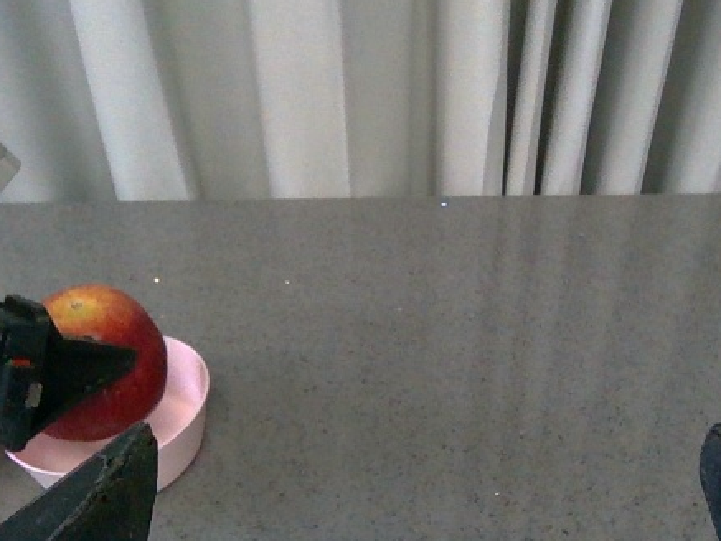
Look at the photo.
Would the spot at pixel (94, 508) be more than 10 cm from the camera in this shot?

No

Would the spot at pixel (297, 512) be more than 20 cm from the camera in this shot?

Yes

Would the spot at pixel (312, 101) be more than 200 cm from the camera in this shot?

No

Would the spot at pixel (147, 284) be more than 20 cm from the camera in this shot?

Yes

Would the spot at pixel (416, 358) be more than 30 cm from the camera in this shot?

Yes

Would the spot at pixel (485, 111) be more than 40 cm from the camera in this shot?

Yes

